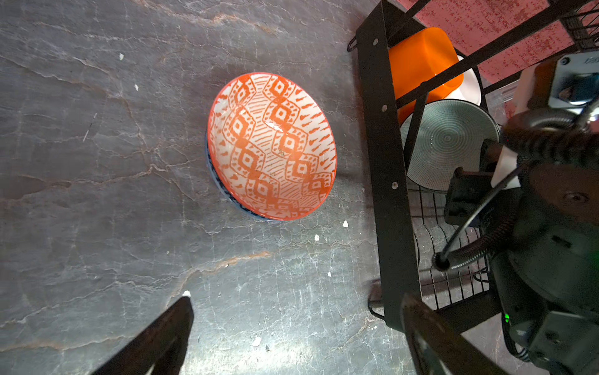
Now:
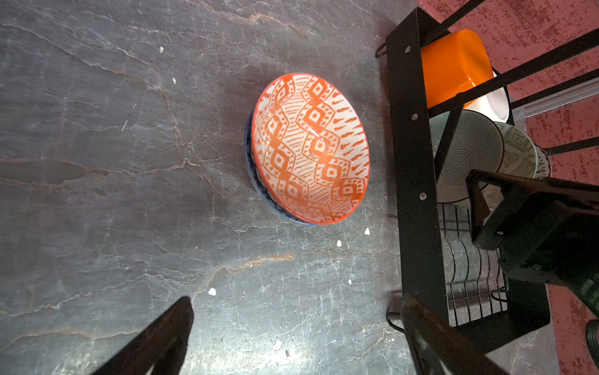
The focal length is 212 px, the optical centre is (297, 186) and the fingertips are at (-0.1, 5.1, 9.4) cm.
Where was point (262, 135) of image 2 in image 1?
[227, 136]
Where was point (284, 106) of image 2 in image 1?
[248, 106]
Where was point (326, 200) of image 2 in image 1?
[296, 196]
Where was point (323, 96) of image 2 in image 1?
[286, 94]
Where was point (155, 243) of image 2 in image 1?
[124, 251]
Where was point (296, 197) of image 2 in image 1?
[266, 195]
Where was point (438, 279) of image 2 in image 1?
[412, 266]
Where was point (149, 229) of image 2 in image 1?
[117, 237]
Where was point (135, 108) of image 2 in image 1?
[96, 117]
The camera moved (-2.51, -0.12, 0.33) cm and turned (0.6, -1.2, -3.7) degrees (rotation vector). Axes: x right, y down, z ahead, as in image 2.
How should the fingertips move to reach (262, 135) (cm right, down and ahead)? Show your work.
Match in image 1: (227, 136)
Lens distortion: small
Corrected for the turn = (227, 136) rotated by (-0.6, 1.2, 3.7) degrees = (235, 134)
Disparity in x = 235 − 262 = -27 px
Pixels from centre = 235 − 297 = -62 px
Depth = (focal length × move right − pixels from centre × move ahead) / disparity = (212 × (-2.51) − (-62) × 0.33) / (-27) = (-532.12 − (-20.46)) / (-27) = -511.66 / (-27) = 19.0 cm
Right of the camera ≈ -3.1 cm
Down from the camera ≈ -4.3 cm
From the fingertips = (right, down, depth) − fingertips = (-3.1, -4.3, 19.0) − (-0.1, 5.1, 9.4) = (-3.0, -9.4, 9.6) cm
Between the fingers? no
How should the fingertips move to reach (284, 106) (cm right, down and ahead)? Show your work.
Match in image 1: (248, 106)
Lens distortion: small
Corrected for the turn = (248, 106) rotated by (-0.6, 1.2, 3.7) degrees = (258, 106)
Disparity in x = 258 − 284 = -26 px
Pixels from centre = 258 − 297 = -39 px
Depth = (focal length × move right − pixels from centre × move ahead) / disparity = (212 × (-2.51) − (-39) × 0.33) / (-26) = (-532.12 − (-12.87)) / (-26) = -519.25 / (-26) = 20.0 cm
Right of the camera ≈ -1.2 cm
Down from the camera ≈ -7.0 cm
From the fingertips = (right, down, depth) − fingertips = (-1.2, -7.0, 20.0) − (-0.1, 5.1, 9.4) = (-1.1, -12.1, 10.6) cm
Between the fingers? no
